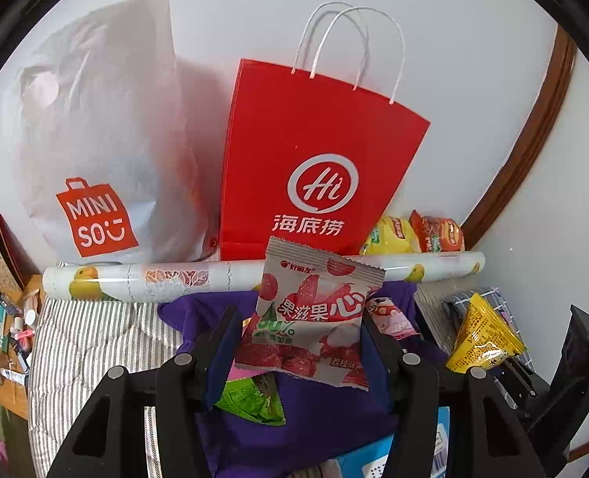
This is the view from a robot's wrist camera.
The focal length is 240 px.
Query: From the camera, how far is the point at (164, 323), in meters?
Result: approximately 0.25 m
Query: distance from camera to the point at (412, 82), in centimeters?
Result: approximately 29 cm
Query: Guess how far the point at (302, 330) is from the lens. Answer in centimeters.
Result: approximately 10 cm
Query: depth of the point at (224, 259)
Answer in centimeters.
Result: approximately 33 cm
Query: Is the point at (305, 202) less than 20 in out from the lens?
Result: yes
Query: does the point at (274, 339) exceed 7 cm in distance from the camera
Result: yes
